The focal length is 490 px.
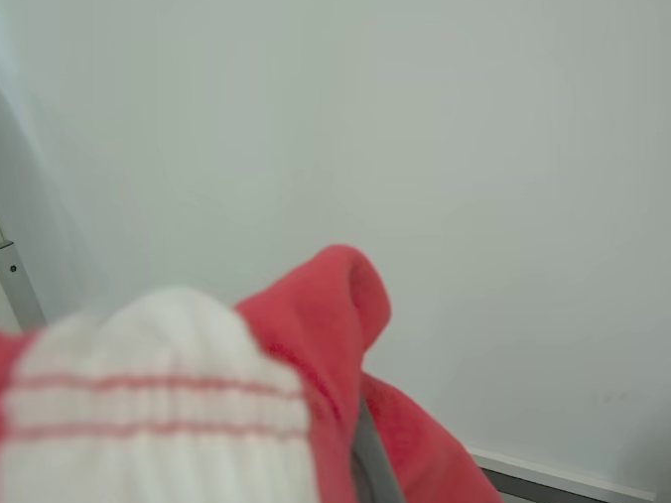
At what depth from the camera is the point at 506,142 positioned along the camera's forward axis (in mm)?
533

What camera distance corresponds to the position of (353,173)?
637mm

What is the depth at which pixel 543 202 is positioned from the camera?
0.53m

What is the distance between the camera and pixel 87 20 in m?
0.68

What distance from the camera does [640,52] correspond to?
17.70 inches

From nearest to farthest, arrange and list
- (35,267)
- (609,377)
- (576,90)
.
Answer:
(576,90) < (609,377) < (35,267)

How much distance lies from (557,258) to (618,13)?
236 millimetres

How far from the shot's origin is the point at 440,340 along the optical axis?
0.66m

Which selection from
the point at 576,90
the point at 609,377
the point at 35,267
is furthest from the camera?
the point at 35,267

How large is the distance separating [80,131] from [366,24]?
0.45 m

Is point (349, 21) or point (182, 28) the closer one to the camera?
point (349, 21)

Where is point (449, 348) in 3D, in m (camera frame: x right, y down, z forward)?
(0.154, 0.133, 0.659)

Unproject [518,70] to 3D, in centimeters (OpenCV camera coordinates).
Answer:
(17.9, -17.6, 50.4)

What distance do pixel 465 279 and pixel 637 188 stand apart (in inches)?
8.09

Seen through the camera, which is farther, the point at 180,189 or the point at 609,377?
the point at 180,189

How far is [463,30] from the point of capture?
518 millimetres

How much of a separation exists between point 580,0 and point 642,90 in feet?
0.32

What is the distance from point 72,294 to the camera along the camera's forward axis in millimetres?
896

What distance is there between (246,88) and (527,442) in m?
0.62

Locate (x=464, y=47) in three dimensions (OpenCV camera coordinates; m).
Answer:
(0.129, -0.206, 0.522)

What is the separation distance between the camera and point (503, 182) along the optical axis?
548mm

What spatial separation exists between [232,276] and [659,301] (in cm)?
59.9

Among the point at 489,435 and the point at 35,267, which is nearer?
the point at 489,435
